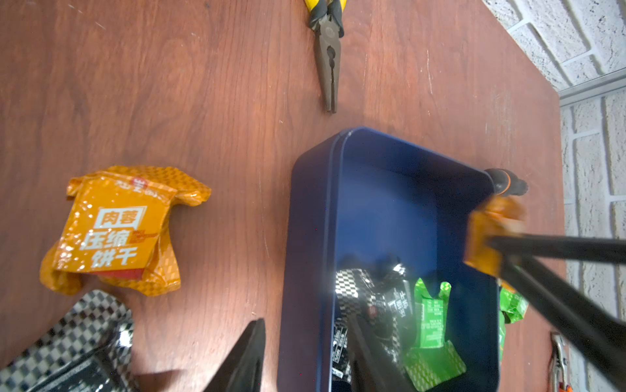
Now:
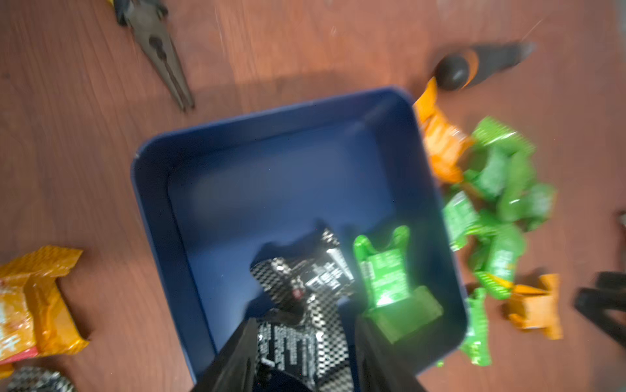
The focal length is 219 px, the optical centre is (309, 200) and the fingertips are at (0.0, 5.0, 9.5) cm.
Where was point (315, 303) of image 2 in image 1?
[395, 324]
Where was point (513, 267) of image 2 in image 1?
[502, 347]
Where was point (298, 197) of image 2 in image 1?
[382, 225]
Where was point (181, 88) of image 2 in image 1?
[334, 95]
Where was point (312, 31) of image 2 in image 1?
[417, 105]
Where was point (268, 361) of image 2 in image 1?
[336, 370]
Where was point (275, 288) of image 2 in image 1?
[347, 298]
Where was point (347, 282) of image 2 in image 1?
[408, 315]
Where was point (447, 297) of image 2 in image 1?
[469, 357]
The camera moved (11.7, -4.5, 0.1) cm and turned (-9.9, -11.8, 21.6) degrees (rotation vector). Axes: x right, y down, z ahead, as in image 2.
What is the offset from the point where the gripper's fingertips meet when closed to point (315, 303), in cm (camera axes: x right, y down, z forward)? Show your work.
Same point in image 1: (395, 324)
Lens distortion: small
Corrected for the turn = (395, 324) rotated by (9.9, 11.8, -21.6) degrees = (480, 241)
Shift in x = 480 - 315 = 165 px
Pixels from centre = 480 - 309 = 171 px
Depth = (focal length · move right - pixels from centre · move ahead) / shift = (219 · 11.7 - 171 · 0.1) / 165 = (2562.3 - 17.1) / 165 = 2545.2 / 165 = 15.4 cm
Right of the camera ≈ 0.4 cm
Down from the camera ≈ 6.8 cm
Offset = (right, down, depth) - fingertips = (0.4, 6.8, 15.4) - (0.0, 5.0, 9.5) = (0.4, 1.8, 5.9) cm
Would the fingertips close on that exact spot? no
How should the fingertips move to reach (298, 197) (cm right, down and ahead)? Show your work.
Same point in image 1: (382, 225)
Lens distortion: small
Corrected for the turn = (382, 225) rotated by (9.9, 11.8, -21.6) degrees = (434, 148)
Shift in x = 434 - 298 = 136 px
Pixels from centre = 434 - 309 = 125 px
Depth = (focal length · move right - pixels from centre · move ahead) / shift = (219 · 11.7 - 125 · 0.1) / 136 = (2562.3 - 12.5) / 136 = 2549.8 / 136 = 18.7 cm
Right of the camera = (x - centre x) · depth / focal length = (298 - 309) · 18.7 / 219 = -0.9 cm
Down from the camera = (y - centre y) · depth / focal length = (197 - 200) · 18.7 / 219 = -0.3 cm
Offset = (right, down, depth) - fingertips = (-0.9, -0.3, 18.7) - (0.0, 5.0, 9.5) = (-0.9, -5.3, 9.2) cm
Would the fingertips close on that exact spot? no
